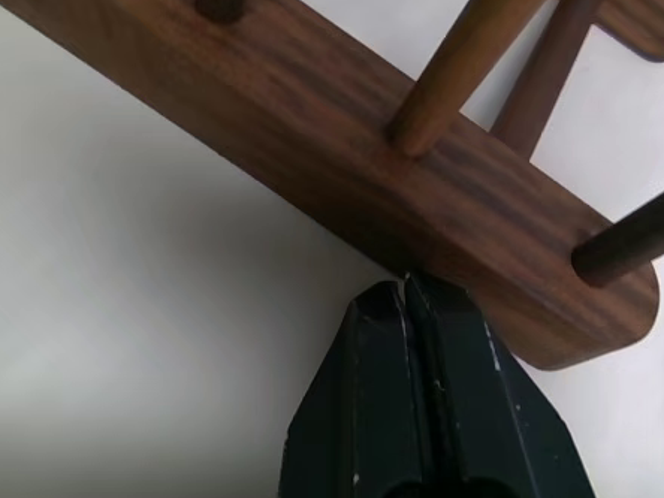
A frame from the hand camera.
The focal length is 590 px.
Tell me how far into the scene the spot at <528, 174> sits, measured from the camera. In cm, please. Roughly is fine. 10
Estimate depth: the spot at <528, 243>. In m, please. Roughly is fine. 0.09
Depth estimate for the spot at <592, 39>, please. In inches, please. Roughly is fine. 6
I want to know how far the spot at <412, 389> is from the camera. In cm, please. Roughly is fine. 7
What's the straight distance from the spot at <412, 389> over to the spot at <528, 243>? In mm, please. 39
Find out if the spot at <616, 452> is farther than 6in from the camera No
